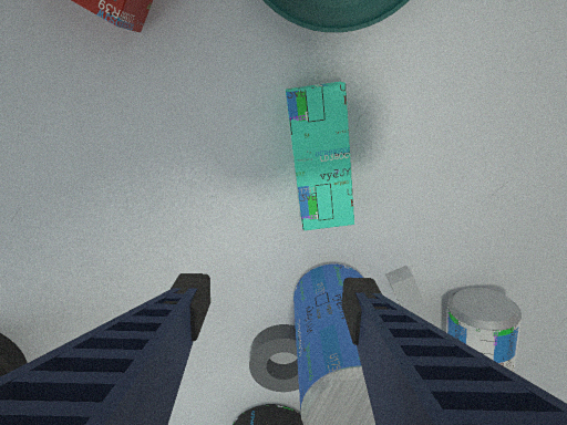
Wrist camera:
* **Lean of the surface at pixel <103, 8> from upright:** 90°
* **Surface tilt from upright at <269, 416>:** 0°
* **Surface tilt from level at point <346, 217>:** 0°
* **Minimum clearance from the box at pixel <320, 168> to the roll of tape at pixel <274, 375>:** 106 millimeters
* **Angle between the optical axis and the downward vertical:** 22°
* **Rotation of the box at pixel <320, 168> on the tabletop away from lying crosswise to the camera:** 83°
